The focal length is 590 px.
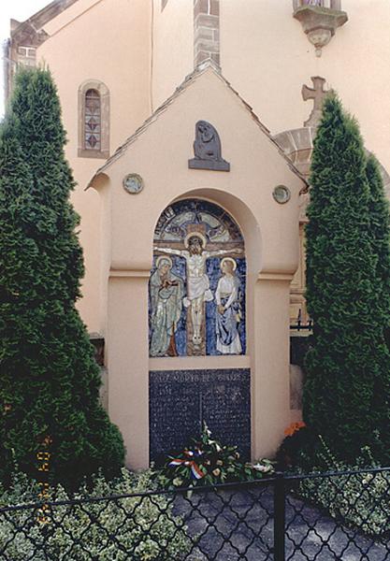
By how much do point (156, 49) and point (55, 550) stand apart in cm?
923

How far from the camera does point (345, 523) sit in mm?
5027

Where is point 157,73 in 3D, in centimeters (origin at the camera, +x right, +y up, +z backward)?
(-68, 379, -1085)

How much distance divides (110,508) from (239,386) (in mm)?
2212

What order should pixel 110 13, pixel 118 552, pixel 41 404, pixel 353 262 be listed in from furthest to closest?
pixel 110 13, pixel 353 262, pixel 41 404, pixel 118 552

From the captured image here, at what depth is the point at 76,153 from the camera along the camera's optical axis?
10.7 meters

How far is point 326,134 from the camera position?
6.09 metres

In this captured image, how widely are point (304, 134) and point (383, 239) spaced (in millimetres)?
3421

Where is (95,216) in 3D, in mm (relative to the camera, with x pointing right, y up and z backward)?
(-1782, 1152, -10672)

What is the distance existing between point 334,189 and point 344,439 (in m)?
2.46

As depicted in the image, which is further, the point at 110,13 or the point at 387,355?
the point at 110,13

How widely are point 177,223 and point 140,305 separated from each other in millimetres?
1018

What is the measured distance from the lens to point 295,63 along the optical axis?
352 inches

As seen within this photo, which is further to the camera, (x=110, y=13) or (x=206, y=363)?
(x=110, y=13)

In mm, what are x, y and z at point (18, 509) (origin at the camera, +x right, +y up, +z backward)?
(-880, -1139, -2957)

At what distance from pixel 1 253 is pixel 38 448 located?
1.64 m

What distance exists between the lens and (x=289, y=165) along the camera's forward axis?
652 centimetres

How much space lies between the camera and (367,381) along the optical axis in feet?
18.6

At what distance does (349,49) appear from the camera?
9.20 meters

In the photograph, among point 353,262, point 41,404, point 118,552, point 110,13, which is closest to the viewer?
point 118,552

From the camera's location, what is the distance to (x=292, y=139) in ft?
29.0

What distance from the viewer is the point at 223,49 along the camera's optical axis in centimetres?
853

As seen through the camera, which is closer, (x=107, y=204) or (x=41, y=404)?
(x=41, y=404)
